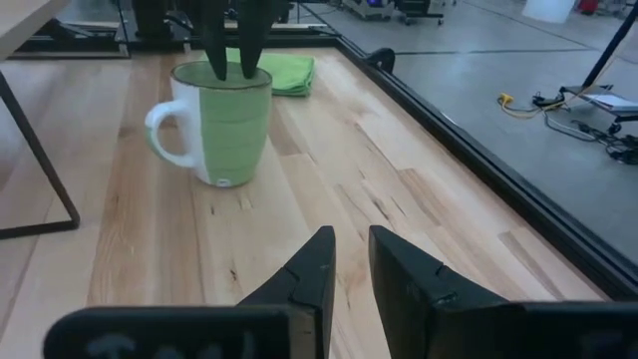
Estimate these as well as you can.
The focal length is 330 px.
Gripper's trailing side when heading for the green mug, camera view: right or left?
1) right 2) left
1
If this photo were placed immediately to the right of another photo, would the green mug be closer to the join than to this photo's outer edge?
1) no 2) yes
2
